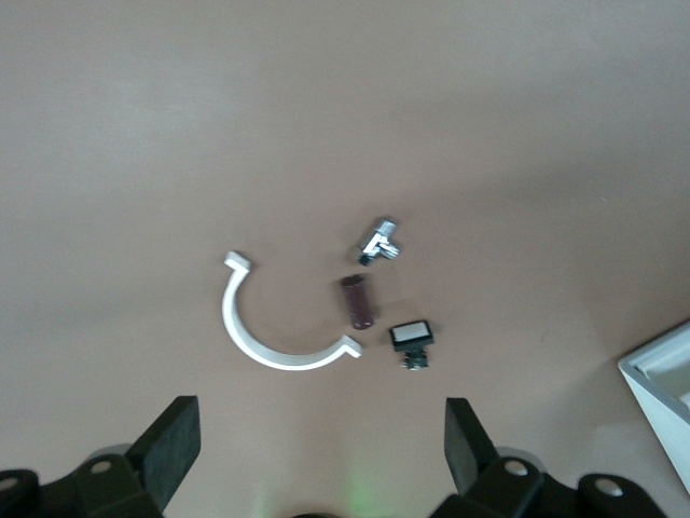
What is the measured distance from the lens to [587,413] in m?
0.59

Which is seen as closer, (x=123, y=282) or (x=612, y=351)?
(x=123, y=282)

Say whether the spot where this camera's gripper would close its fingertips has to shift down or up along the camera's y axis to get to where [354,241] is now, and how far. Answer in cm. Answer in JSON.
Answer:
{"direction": "up", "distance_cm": 8.8}

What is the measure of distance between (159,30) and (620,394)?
0.72 metres

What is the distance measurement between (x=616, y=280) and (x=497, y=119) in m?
0.26

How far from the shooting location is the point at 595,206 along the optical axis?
485 mm

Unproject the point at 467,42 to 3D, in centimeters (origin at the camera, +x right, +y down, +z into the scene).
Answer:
(12.0, -22.3, 41.9)

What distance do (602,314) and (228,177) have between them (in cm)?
49.4

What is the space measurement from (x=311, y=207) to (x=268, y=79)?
13.9cm

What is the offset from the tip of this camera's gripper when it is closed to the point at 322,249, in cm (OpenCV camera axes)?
(-2.0, -7.8, 32.7)

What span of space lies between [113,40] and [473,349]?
535mm

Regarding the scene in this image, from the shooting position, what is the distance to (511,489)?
3.81 inches

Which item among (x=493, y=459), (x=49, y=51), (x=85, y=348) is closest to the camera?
(x=493, y=459)

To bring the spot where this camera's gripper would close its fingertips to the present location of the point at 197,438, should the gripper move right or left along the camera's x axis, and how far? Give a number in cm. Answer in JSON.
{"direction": "left", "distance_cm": 4.6}

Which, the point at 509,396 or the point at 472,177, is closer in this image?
the point at 472,177

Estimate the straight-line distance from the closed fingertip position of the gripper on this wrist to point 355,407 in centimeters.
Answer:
43.2

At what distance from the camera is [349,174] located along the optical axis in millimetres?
461

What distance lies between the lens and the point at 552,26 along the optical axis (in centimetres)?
41.6

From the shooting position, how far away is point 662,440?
0.56 meters

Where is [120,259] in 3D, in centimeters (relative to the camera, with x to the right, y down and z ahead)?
(-26.7, -0.5, 48.7)

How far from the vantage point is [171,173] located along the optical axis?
45.4 centimetres

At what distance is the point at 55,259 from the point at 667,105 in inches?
27.87

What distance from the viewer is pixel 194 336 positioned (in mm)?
526

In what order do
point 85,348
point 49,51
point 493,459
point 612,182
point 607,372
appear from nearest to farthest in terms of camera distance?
point 493,459, point 49,51, point 612,182, point 85,348, point 607,372

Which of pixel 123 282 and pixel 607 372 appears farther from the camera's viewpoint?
pixel 607 372

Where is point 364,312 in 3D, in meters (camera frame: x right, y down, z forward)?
(0.020, 0.058, 0.498)

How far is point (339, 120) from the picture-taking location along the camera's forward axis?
0.44 metres
